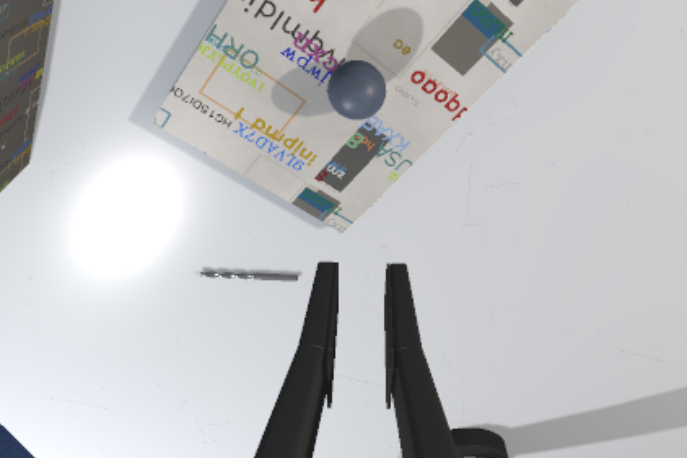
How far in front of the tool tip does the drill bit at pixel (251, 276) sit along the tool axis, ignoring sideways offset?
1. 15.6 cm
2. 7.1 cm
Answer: 1
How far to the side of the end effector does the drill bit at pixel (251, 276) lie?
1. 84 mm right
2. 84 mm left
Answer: 2
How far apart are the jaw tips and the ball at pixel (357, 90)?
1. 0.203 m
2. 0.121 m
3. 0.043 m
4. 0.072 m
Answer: 2
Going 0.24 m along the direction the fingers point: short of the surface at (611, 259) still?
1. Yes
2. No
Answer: 2
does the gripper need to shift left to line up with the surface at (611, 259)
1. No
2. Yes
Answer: 1
